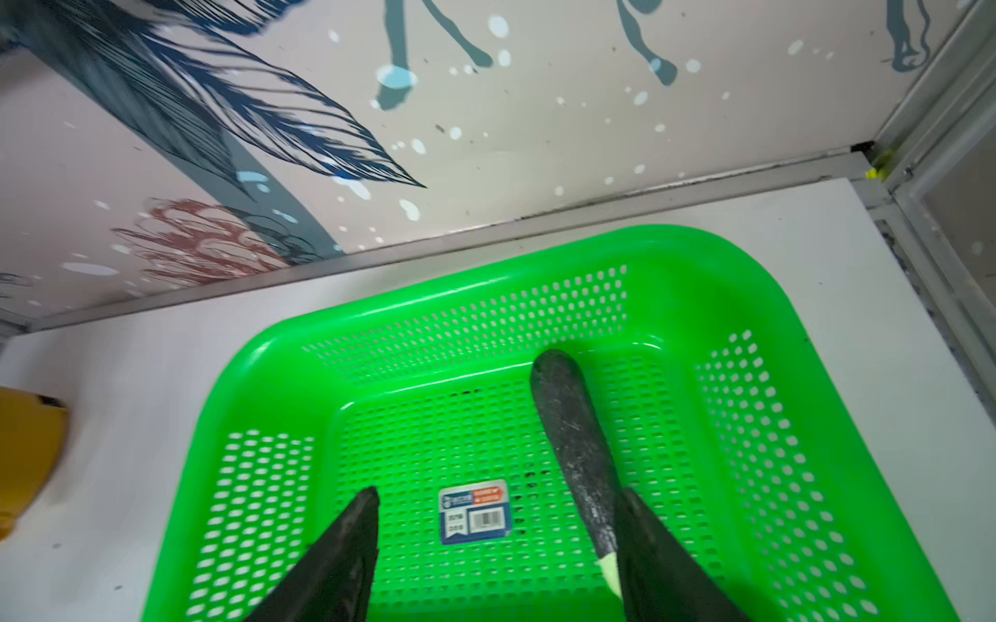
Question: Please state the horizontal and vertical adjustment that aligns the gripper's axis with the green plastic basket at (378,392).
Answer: 10.9 centimetres left / 12.0 centimetres down

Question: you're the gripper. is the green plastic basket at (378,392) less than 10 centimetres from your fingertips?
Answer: no

